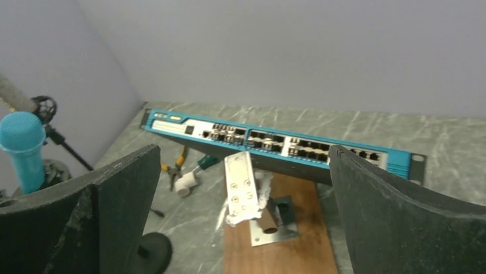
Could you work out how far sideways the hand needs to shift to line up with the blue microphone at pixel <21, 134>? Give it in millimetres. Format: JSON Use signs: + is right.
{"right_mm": -284}
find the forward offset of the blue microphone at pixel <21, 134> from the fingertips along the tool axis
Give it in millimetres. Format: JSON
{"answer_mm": 125}
